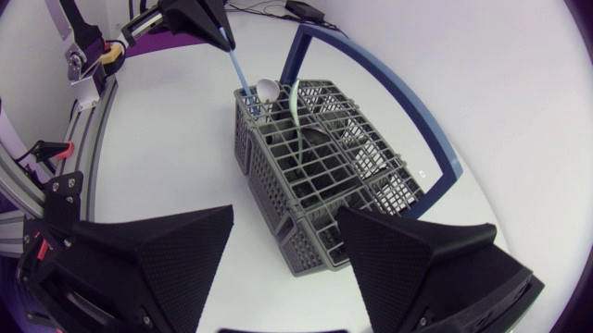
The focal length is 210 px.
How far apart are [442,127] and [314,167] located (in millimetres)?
618

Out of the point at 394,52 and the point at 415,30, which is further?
the point at 394,52

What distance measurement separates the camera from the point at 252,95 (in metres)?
0.237

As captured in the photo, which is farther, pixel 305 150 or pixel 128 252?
pixel 305 150

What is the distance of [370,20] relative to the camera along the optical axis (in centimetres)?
70.0

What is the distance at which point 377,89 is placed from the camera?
58.1cm

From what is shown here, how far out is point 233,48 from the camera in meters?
0.181

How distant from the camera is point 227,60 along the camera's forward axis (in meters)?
0.498

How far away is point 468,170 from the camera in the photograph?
0.465 m

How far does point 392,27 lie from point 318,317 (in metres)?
0.884

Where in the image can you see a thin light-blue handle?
(238,68)

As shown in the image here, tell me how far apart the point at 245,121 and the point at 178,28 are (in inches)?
5.39

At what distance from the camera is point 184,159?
30.1 cm

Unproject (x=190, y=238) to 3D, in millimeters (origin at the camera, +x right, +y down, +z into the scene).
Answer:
(-32, 27, 61)

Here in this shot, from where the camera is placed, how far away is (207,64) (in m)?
0.472

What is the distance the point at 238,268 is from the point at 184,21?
0.295 m

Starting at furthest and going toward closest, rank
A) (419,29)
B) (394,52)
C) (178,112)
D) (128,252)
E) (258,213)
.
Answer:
1. (394,52)
2. (419,29)
3. (178,112)
4. (258,213)
5. (128,252)

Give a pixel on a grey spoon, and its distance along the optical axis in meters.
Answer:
(268, 90), 0.236 meters

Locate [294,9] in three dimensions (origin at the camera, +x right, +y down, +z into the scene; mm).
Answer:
(33, -772, 915)
